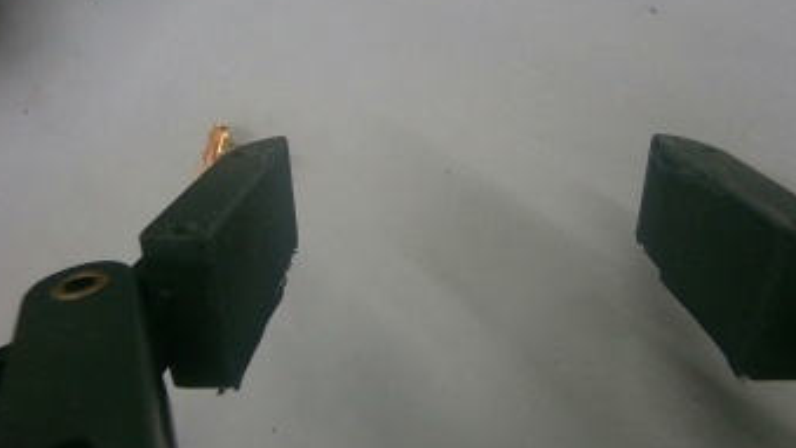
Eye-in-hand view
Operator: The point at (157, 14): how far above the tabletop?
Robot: 0.0 in
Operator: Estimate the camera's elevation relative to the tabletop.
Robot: 4.6 in
